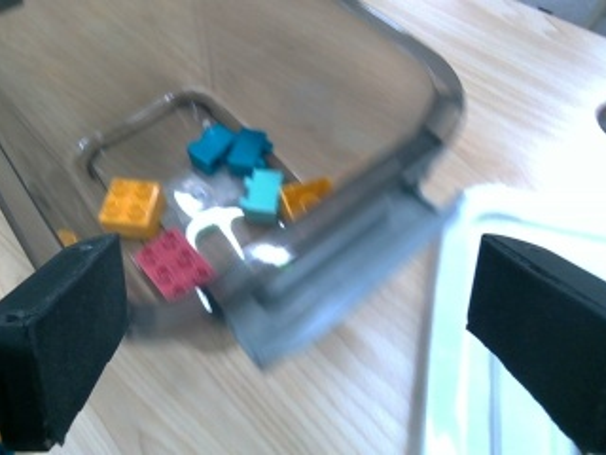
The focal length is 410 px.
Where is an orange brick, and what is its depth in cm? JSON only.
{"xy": [129, 207], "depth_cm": 25.6}
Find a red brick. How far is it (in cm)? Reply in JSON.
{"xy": [177, 262], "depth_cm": 24.6}
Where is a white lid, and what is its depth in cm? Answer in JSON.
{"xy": [548, 217], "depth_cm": 26.0}
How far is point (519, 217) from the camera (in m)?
0.26
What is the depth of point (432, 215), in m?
0.14
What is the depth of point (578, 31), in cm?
35.9
